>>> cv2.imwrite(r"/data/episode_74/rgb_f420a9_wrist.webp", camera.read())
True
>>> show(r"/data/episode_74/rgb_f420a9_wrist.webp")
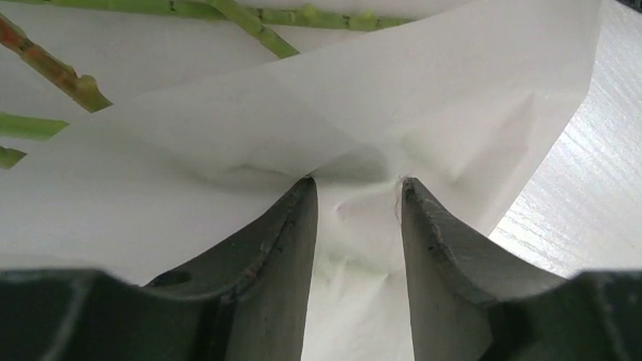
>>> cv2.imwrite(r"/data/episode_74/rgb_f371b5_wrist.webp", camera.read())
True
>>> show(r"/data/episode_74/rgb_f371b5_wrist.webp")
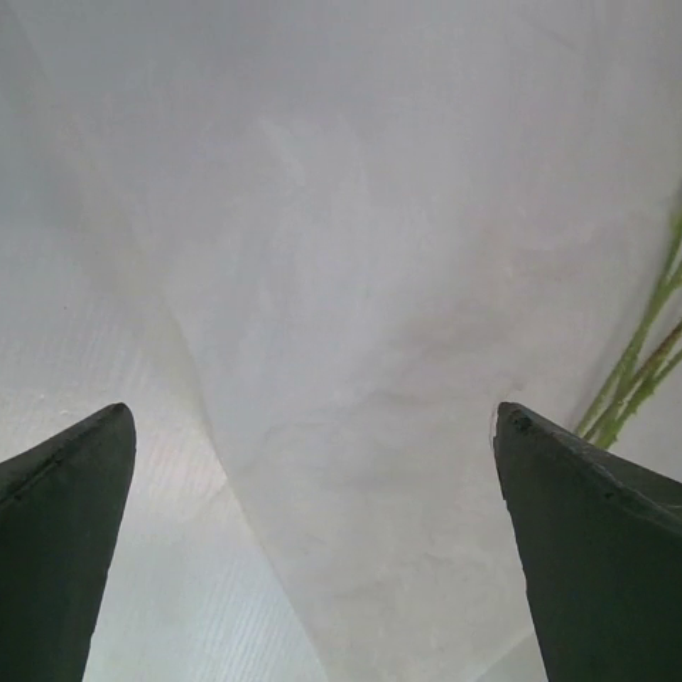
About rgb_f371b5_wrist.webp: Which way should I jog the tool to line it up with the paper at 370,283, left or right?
right
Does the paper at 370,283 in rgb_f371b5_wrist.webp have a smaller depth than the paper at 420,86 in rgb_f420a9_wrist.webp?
no
